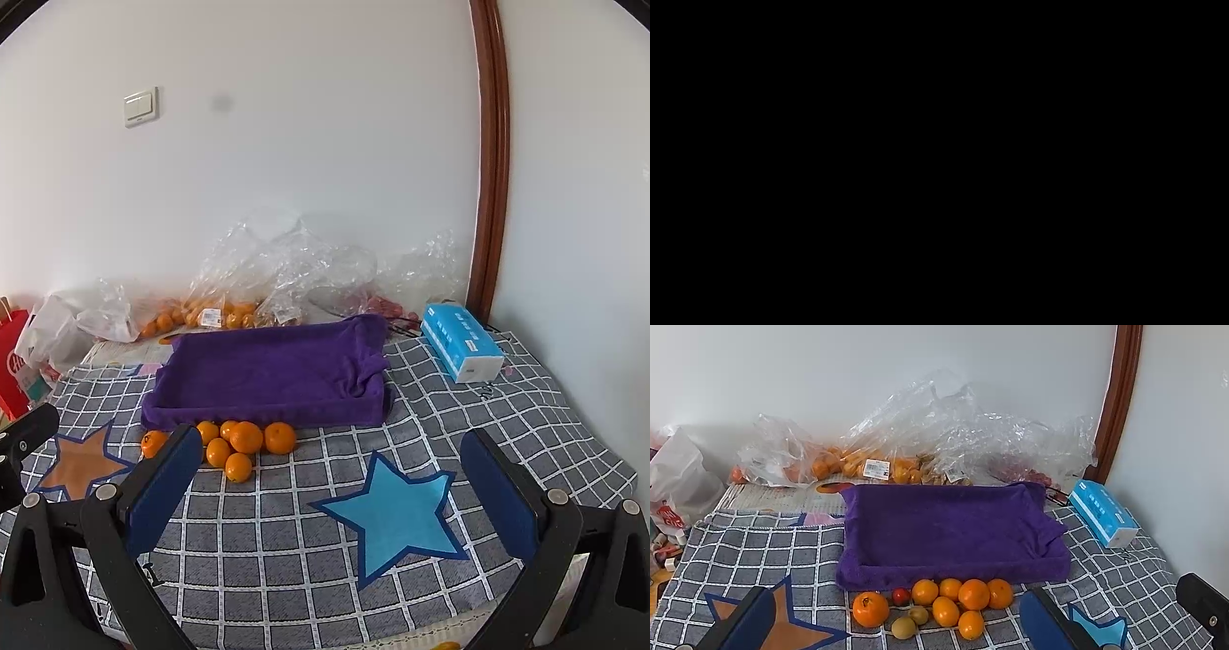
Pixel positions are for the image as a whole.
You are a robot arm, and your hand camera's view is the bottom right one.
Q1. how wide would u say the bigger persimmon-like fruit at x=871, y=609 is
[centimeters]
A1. Just about 4.3 centimeters.

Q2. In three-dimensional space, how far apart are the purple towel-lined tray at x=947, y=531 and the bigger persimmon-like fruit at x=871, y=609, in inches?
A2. Just about 8.3 inches.

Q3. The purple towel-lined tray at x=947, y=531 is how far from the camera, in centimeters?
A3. It's roughly 47.7 centimeters from the lens.

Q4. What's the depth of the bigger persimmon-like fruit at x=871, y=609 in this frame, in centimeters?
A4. Roughly 31.4 centimeters.

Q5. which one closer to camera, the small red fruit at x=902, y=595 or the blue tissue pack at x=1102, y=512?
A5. The small red fruit is nearer the lens.

